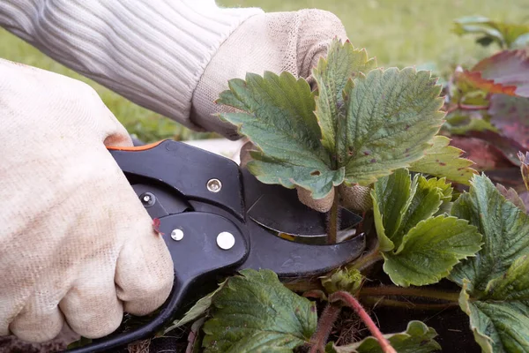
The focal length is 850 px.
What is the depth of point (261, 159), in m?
0.420
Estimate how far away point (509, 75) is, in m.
0.640
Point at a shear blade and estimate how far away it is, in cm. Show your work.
Position in the image: (288, 210)
Edge pixels: (246, 196), (350, 228)
Size in pixels = √((350 - 246)² + (228 - 196)²) = 109 px
Physical size ≈ 5.8 cm
Distance from the camera = focal length × physical size / size in pixels = 850 × 5.8 / 109 = 45.2 cm
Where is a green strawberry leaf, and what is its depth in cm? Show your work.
Position in the image: (335, 121)
Edge pixels: (224, 119), (443, 112)
Size in pixels = √((443 - 224)² + (119 - 112)²) = 219 px
Physical size ≈ 10.9 cm
Distance from the camera = focal length × physical size / size in pixels = 850 × 10.9 / 219 = 42.3 cm
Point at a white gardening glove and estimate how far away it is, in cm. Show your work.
Position in the image: (263, 56)
Edge pixels: (219, 131), (307, 10)
Size in pixels = √((307 - 219)² + (131 - 10)²) = 150 px
Physical size ≈ 9.3 cm
Distance from the camera = focal length × physical size / size in pixels = 850 × 9.3 / 150 = 52.7 cm
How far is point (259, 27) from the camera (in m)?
0.538
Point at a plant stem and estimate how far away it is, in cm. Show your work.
Position in the image: (408, 293)
Edge pixels: (360, 290), (458, 296)
Size in pixels = √((458 - 360)² + (296 - 290)²) = 98 px
Physical size ≈ 5.2 cm
Distance from the camera = focal length × physical size / size in pixels = 850 × 5.2 / 98 = 45.1 cm
